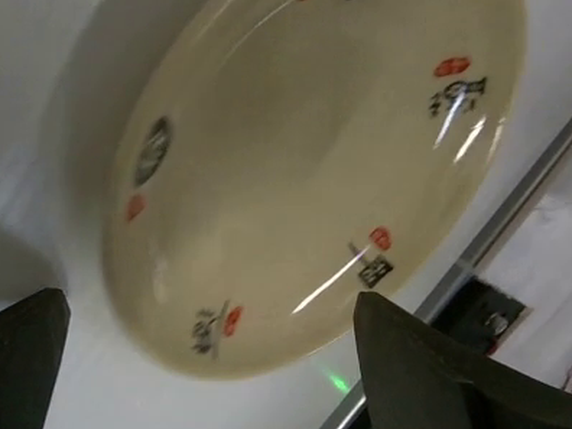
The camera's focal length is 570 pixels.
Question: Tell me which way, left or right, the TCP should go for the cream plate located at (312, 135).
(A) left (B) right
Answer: (B) right

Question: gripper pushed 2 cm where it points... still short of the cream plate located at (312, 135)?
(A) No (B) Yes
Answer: (B) Yes

